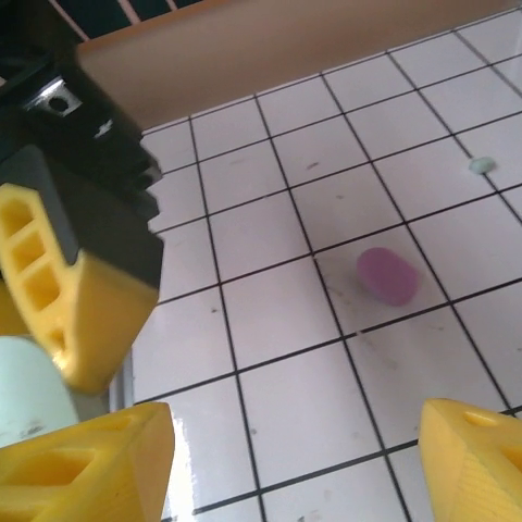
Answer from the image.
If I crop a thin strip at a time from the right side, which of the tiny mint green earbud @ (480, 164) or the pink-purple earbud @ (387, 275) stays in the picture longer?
The pink-purple earbud
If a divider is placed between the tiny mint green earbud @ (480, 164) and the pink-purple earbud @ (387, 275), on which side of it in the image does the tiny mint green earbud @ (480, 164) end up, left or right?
Right
